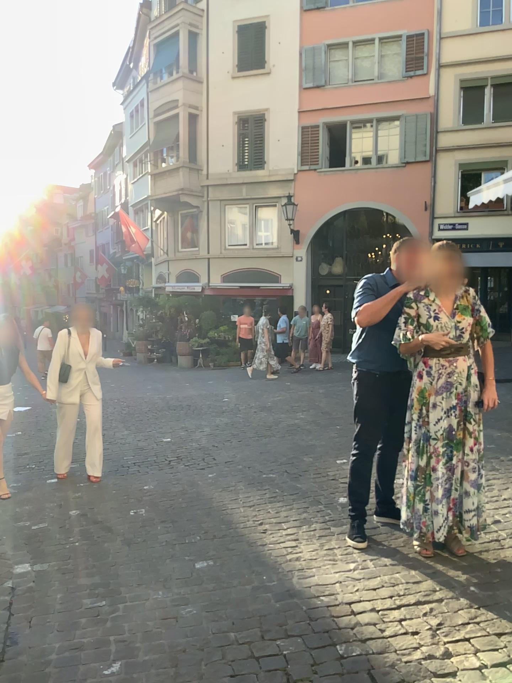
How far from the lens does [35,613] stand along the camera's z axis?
106 inches

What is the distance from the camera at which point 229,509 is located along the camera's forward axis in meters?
4.09

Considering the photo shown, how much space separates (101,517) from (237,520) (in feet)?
3.23

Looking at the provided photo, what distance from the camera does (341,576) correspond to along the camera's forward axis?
298 cm

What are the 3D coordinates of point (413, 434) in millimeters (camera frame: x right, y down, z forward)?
(906, 577, 3240)

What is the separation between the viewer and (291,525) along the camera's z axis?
3.73m

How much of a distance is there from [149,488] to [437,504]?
7.98ft

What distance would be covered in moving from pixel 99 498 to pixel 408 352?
2.72 meters

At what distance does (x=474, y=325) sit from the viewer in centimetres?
321

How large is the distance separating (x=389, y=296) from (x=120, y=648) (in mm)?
2223

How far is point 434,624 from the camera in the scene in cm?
249

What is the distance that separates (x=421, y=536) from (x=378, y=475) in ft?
1.78

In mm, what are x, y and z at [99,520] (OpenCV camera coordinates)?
(-1097, 1307, 3977)

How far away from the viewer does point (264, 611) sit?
2658 millimetres

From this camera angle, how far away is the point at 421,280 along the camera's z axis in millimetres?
3266

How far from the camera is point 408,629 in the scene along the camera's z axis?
96.9 inches

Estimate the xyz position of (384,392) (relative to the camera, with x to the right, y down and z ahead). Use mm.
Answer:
(791, 356, 3469)
